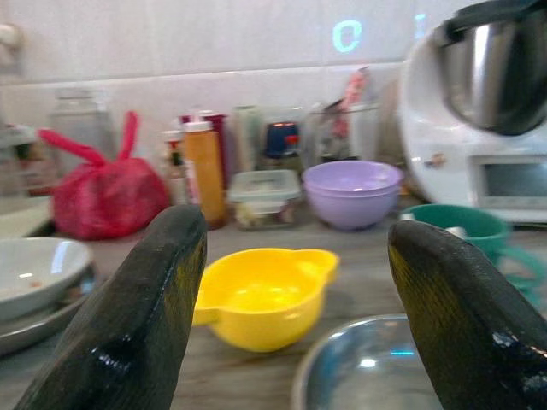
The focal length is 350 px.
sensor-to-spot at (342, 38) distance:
28.0 inches
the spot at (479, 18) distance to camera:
19.3 inches
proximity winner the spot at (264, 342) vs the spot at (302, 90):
The spot at (264, 342)
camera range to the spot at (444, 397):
2.9 inches
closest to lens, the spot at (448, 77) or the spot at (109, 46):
The spot at (448, 77)
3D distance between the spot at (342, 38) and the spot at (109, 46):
19.5 inches
